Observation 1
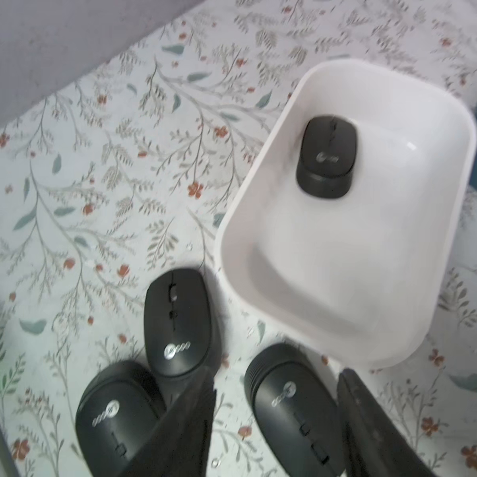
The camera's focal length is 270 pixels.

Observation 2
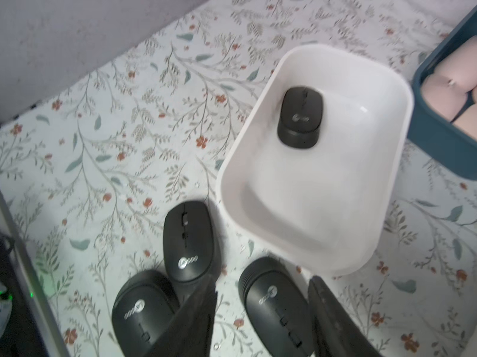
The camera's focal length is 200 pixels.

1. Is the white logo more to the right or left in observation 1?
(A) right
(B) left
(B) left
